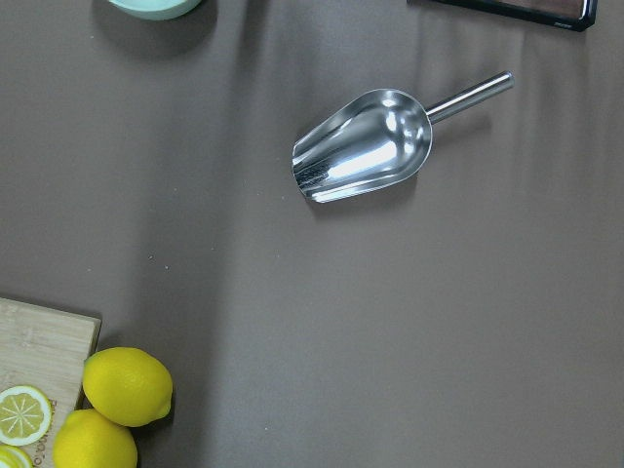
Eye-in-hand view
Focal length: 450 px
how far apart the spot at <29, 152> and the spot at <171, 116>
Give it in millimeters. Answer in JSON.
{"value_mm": 153}
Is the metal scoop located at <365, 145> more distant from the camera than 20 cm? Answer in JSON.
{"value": true}
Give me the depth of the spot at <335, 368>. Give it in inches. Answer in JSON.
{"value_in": 19.1}
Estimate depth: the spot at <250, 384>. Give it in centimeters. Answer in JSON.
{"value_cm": 47.8}
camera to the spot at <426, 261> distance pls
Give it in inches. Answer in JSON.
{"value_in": 19.5}
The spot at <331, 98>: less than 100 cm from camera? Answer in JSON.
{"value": true}
